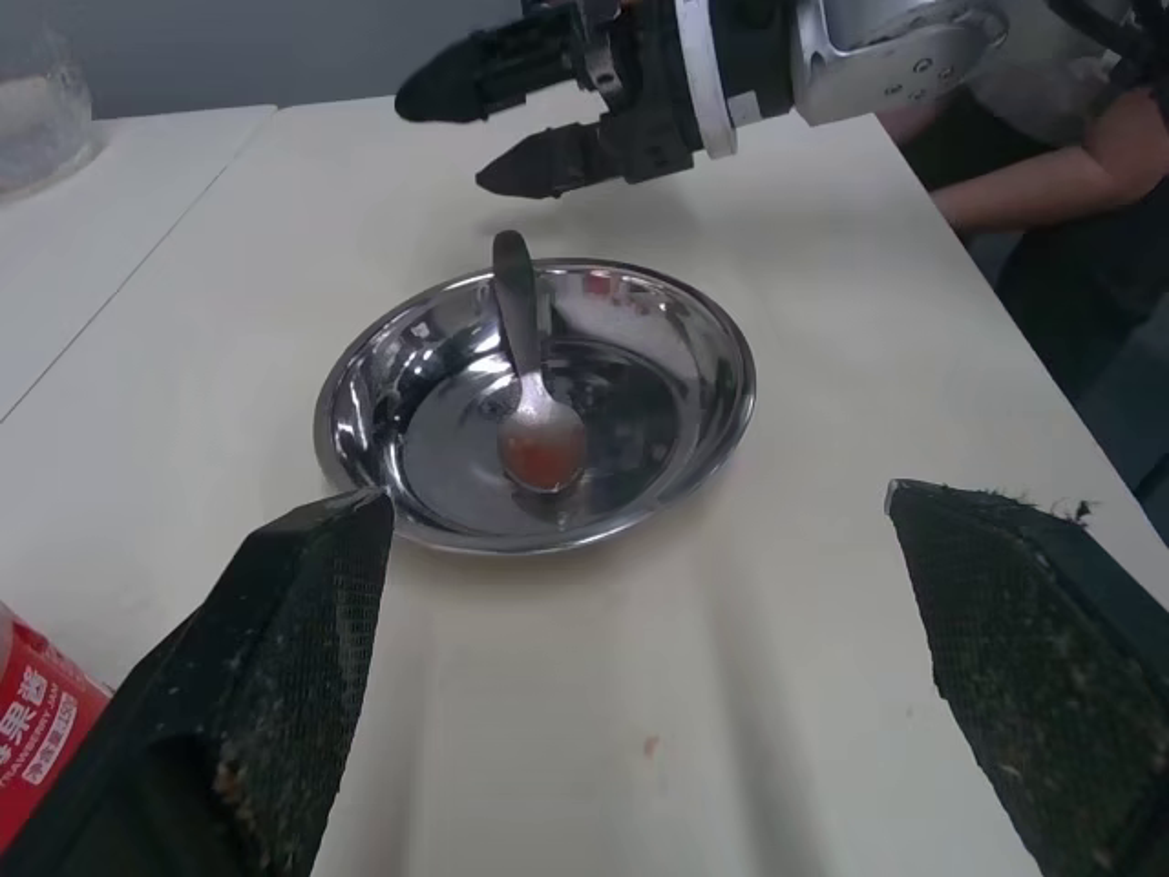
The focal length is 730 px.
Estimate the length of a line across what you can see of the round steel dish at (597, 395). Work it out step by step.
Physical span: about 13.5 cm
Edges: (316, 452), (751, 365)
Span in pixels = sqrt((751 - 316)^2 + (452 - 365)^2) = 444 px
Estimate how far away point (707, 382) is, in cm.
23.5
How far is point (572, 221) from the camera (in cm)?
34.8
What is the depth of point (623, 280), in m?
0.256
